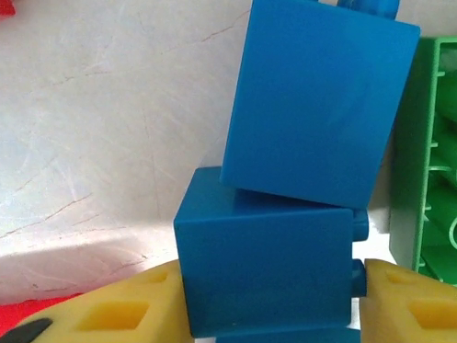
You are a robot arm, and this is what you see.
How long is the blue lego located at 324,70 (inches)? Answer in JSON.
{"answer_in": 1.8}
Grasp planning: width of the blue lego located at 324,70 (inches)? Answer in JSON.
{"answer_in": 1.2}
